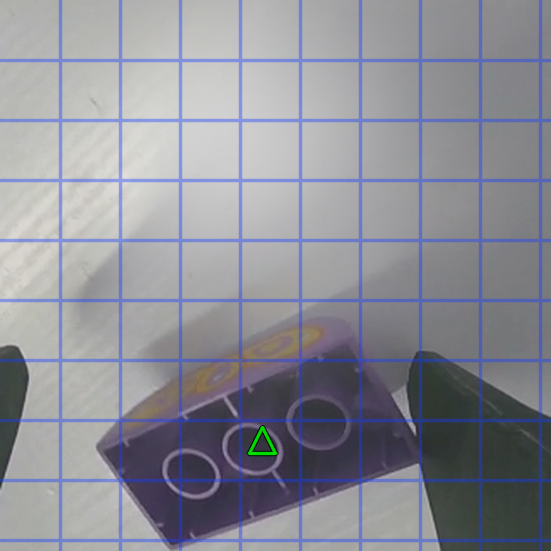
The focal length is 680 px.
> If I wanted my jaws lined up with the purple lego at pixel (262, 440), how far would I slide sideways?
1.0 cm to the right
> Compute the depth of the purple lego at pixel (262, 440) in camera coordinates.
13.6 cm
